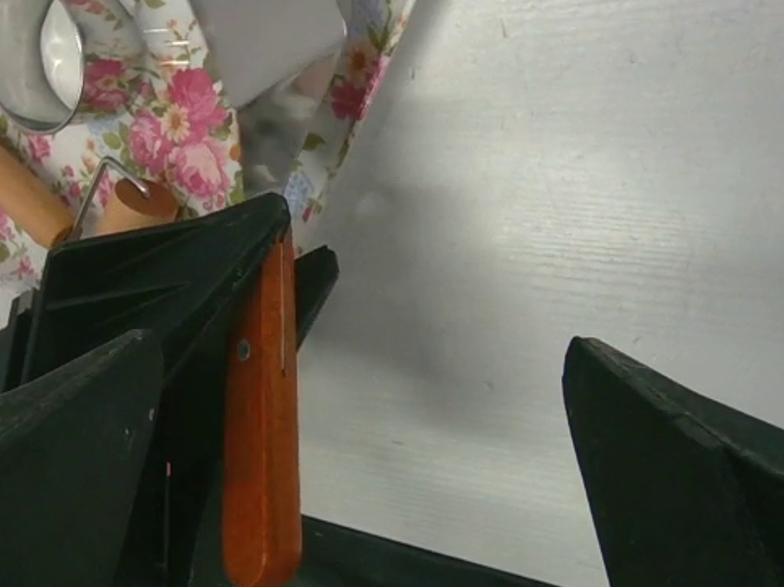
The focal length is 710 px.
Q1. How far do I shift left or right to line up with the flowered tray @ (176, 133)?
A1. left 8.9 cm

Q2. what's the forward distance to the flowered tray from the fingertips along the gripper's pointing direction
A2. 17.4 cm

